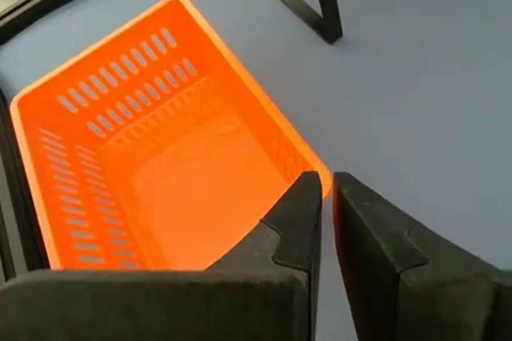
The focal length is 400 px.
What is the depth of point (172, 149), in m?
0.24
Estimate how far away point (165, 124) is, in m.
0.25
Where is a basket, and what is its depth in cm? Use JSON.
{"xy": [166, 152], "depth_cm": 24.1}
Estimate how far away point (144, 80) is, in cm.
24.5
